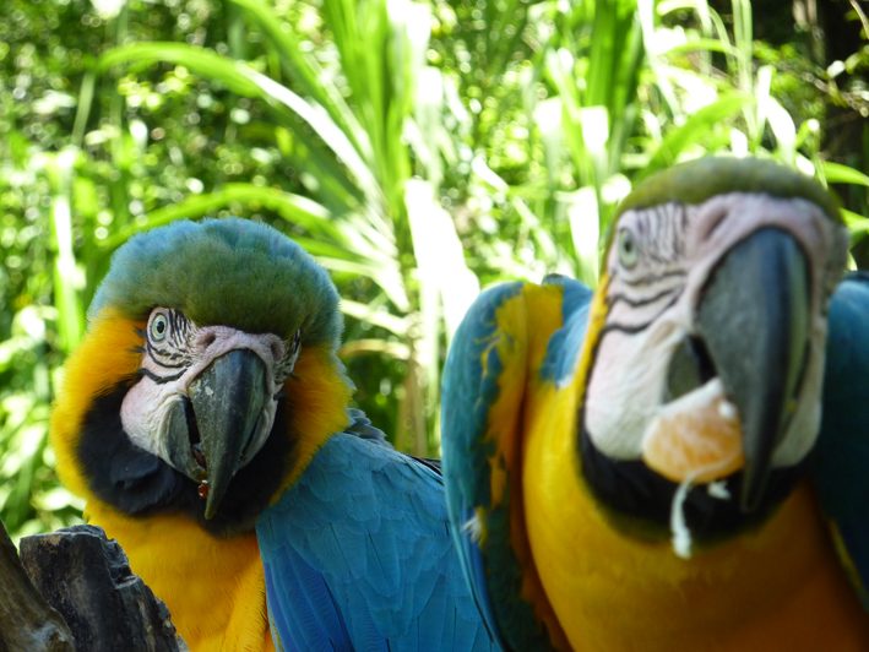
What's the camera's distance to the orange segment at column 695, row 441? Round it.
Roughly 31cm from the viewpoint.
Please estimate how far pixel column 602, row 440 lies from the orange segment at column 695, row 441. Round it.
My estimate is 3cm.
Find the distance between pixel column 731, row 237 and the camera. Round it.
Roughly 30cm from the viewpoint.
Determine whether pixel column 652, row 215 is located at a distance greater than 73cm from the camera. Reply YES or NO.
NO
